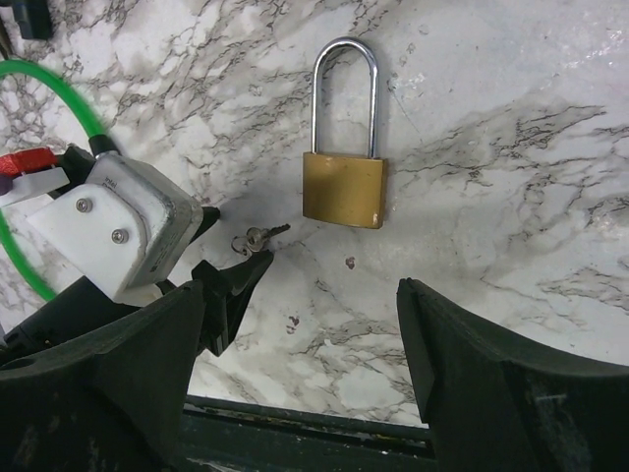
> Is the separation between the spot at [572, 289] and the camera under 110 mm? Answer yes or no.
No
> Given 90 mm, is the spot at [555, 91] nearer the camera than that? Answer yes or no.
No
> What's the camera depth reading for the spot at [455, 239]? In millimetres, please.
~241 mm
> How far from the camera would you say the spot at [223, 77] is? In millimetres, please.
~284 mm
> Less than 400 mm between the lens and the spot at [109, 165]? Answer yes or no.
Yes
